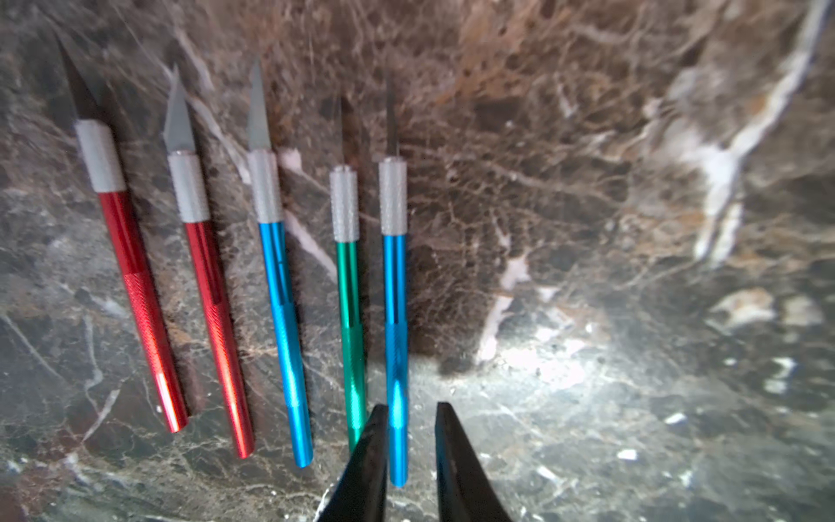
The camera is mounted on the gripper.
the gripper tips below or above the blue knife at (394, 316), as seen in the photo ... Below.
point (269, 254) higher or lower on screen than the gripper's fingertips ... Higher.
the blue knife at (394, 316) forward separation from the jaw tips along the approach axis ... 1.5 centimetres.
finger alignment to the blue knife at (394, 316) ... 0.5 centimetres left and 2.7 centimetres up.
